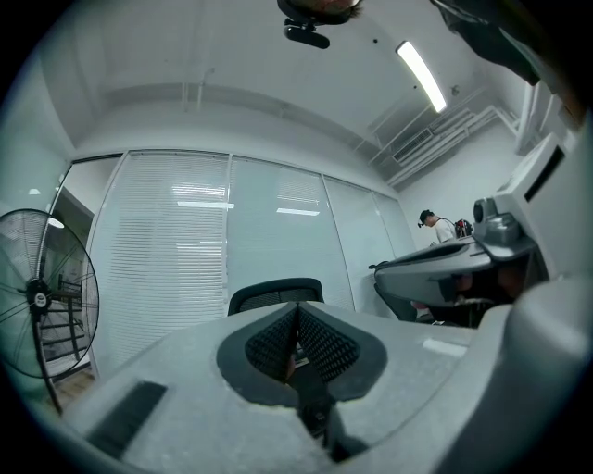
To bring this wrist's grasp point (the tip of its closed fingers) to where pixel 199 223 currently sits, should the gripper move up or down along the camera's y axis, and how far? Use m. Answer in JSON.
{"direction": "up", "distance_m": 0.135}

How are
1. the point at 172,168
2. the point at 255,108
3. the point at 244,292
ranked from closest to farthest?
the point at 244,292, the point at 172,168, the point at 255,108

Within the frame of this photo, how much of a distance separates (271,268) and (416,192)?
3.158 m

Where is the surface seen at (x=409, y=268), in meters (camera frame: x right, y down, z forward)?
(0.098, 0.030, 0.102)

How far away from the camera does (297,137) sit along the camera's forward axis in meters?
1.687

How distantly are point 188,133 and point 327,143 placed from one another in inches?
74.87

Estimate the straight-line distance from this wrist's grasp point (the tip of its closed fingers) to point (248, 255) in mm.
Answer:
920

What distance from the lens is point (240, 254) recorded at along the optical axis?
3.068 ft

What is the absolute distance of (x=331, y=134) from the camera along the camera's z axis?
2106mm

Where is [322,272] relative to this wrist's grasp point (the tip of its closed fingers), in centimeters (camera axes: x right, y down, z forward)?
(21.3, 27.2, 106.7)

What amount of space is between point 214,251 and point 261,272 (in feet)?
1.172

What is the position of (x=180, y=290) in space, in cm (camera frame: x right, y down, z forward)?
(-72.6, 34.3, 68.8)

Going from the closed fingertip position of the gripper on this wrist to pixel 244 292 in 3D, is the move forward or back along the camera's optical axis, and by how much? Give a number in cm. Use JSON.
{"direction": "forward", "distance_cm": 23.6}

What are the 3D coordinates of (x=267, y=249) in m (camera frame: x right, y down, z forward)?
(-0.224, 0.108, 1.030)

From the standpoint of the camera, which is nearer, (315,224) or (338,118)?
(315,224)

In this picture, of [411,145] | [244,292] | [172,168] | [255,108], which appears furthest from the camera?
[411,145]

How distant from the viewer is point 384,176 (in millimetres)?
2594

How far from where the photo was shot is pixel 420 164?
76.56 inches

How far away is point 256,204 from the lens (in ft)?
3.650

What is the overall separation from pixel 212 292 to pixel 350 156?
2.638 metres

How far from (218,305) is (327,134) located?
275.3cm

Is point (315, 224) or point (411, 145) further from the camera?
point (411, 145)

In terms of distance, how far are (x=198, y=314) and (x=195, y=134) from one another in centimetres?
160.1

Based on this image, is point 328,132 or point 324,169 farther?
point 328,132

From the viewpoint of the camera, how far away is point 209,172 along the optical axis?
39.94 inches

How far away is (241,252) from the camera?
942 mm

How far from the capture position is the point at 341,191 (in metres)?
1.677
